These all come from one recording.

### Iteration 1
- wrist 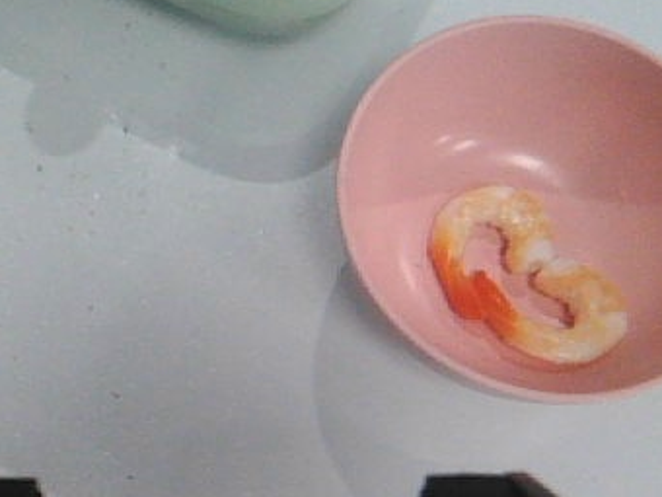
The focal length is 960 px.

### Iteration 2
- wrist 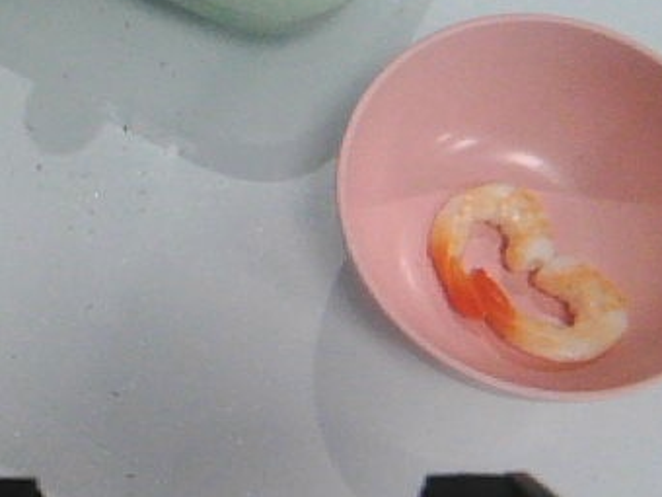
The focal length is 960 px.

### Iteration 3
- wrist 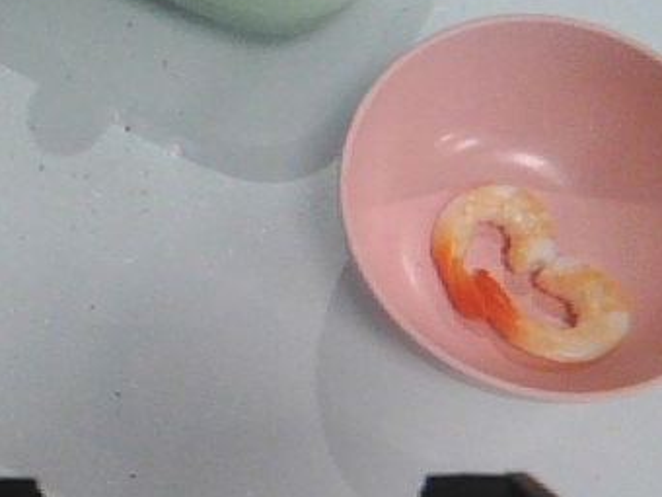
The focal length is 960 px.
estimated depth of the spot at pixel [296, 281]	14.2in
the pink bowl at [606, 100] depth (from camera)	14.1in
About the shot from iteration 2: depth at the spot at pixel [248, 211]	14.5in
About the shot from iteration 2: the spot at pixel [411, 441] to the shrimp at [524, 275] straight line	2.9in
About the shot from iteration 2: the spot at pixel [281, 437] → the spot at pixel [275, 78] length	5.7in
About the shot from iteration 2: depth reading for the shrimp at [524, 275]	14.3in
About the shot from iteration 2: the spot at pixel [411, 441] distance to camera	13.5in
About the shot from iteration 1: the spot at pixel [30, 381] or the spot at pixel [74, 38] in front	the spot at pixel [30, 381]
